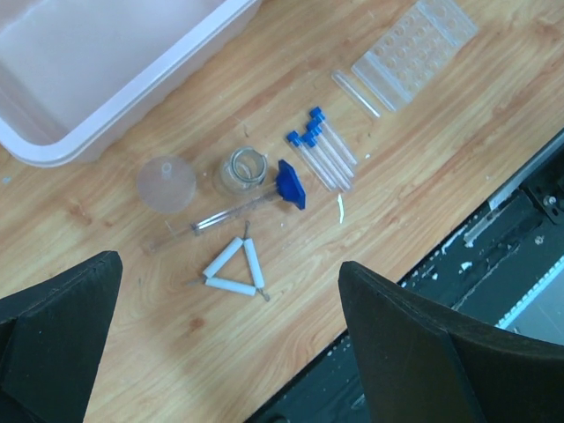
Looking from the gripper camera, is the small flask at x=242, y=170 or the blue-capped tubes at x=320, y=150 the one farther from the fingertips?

The blue-capped tubes

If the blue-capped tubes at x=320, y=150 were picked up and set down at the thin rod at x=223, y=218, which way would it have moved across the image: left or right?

Left

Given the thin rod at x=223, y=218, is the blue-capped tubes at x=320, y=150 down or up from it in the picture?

Up

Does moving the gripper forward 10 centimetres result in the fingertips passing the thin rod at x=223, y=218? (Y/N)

N

